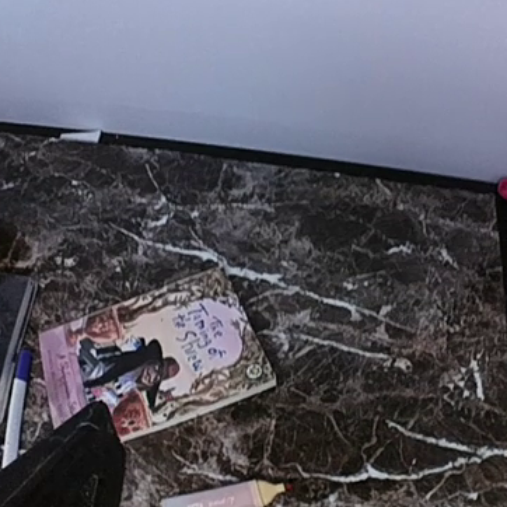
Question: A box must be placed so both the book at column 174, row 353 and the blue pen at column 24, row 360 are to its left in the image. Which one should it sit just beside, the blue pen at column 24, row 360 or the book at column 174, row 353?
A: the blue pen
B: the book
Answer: B

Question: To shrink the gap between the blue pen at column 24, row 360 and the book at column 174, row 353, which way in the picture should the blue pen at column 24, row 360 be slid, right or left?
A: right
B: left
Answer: A

